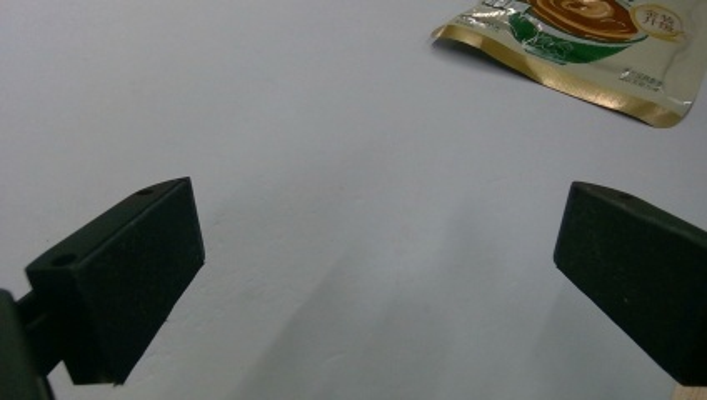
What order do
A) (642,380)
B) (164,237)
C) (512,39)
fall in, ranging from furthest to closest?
(512,39) > (642,380) > (164,237)

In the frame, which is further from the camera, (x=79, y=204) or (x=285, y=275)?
(x=79, y=204)

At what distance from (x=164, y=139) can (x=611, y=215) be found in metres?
0.20

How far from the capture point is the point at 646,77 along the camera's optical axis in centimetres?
16.6

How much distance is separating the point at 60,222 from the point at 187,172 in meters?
0.06

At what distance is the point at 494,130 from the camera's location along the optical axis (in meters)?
0.17

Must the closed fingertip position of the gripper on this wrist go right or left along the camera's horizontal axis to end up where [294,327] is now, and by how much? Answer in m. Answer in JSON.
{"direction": "left", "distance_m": 0.031}

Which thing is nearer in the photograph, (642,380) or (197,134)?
(642,380)

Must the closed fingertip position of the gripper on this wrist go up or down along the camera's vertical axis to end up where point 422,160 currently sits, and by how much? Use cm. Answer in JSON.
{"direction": "up", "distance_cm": 2.4}

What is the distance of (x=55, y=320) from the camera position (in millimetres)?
57

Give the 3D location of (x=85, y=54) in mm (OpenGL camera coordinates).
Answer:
(-184, 101, -248)

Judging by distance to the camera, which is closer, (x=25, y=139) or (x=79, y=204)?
(x=79, y=204)

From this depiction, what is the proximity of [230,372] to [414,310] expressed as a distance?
6.6 cm

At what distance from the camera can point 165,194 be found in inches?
3.06

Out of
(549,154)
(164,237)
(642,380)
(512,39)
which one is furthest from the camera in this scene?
(512,39)

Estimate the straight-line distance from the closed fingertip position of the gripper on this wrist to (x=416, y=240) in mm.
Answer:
34

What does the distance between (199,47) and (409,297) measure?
0.691 feet

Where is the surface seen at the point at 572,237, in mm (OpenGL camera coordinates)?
(51, -9, -83)

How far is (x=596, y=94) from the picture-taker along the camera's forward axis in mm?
171

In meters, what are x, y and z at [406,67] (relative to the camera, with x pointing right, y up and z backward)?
(0.030, 0.074, -0.201)

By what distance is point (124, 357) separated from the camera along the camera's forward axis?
0.06 metres

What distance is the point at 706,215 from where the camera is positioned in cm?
13.5

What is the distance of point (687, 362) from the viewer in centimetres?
6.2

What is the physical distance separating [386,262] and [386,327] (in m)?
0.02

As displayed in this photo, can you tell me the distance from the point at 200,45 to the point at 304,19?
71 millimetres

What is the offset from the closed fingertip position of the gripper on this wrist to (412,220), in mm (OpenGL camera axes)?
(14, -2, -35)

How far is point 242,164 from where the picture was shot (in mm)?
175
